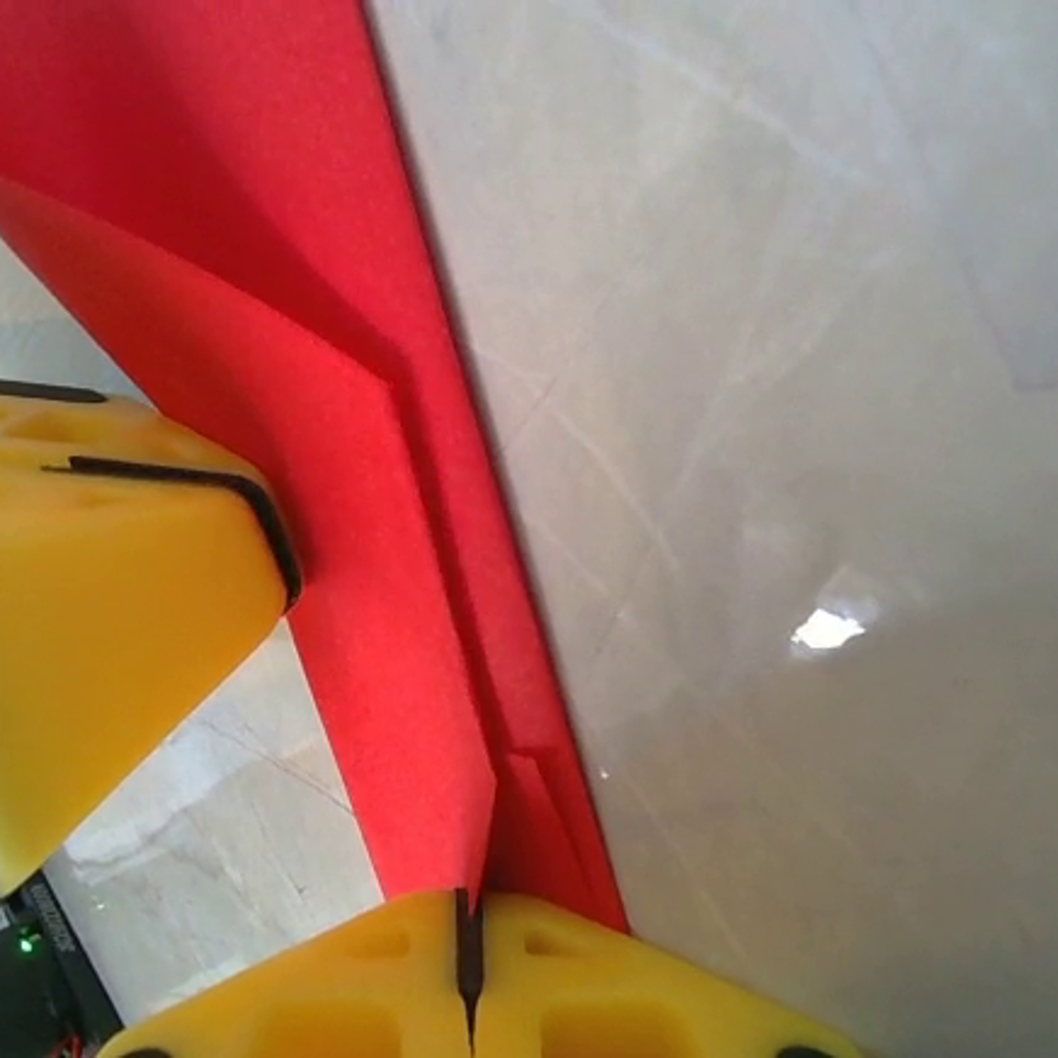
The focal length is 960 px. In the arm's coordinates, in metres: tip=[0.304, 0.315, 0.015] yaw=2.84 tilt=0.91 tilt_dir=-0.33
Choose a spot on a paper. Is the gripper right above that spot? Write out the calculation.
Paper: at (251, 219)
Spot straight below the gripper: (513, 920)
Offset right in the image ≈ -0.028 m
Offset up in the image ≈ 0.066 m
Image right, in the arm's axes = (cos(yaw), sin(yaw)) = (cos(2.84), sin(2.84)) = (-0.955, 0.297)
Image up, in the arm's axes = (-sin(yaw), cos(yaw)) = (-0.297, -0.955)
Move = offset right × image right + offset up × image up = -0.028 × (-0.955, 0.297) + 0.066 × (-0.297, -0.955) = (0.007, -0.071) m
Target = tip + move = (0.304, 0.315) + (0.007, -0.071) = (0.311, 0.244) m
Length of the move = √(0.007² + (-0.071)²) = 0.071 m
Lined up (within 0.02 m)? 0.071 ≥ 0.02, so no
